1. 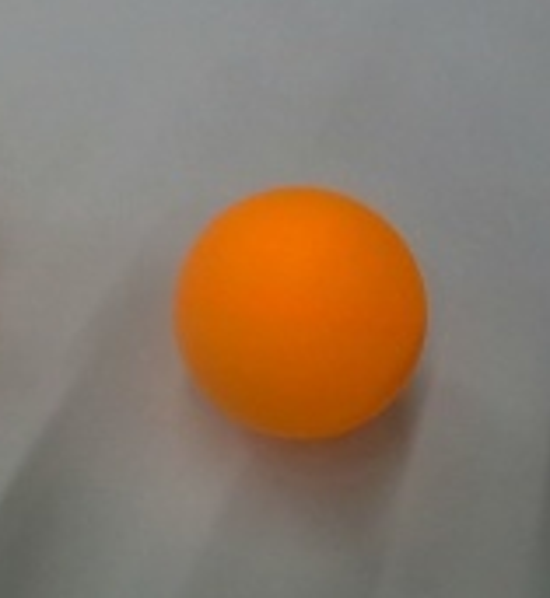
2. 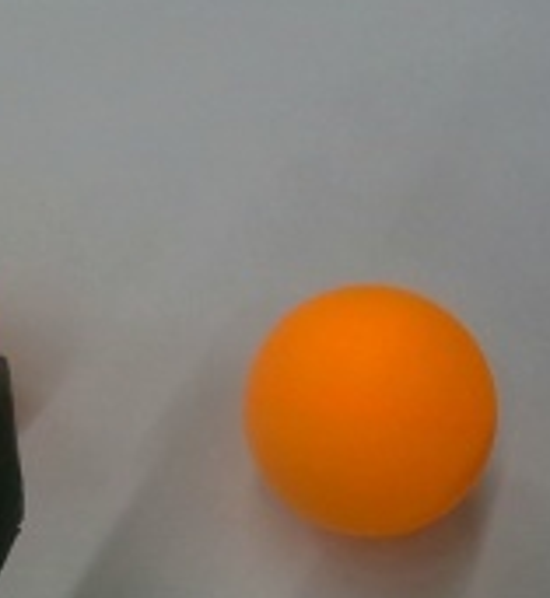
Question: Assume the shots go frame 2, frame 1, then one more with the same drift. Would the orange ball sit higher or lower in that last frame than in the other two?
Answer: higher

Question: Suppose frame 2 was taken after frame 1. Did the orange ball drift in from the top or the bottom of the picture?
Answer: the top

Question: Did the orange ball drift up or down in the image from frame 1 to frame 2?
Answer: down

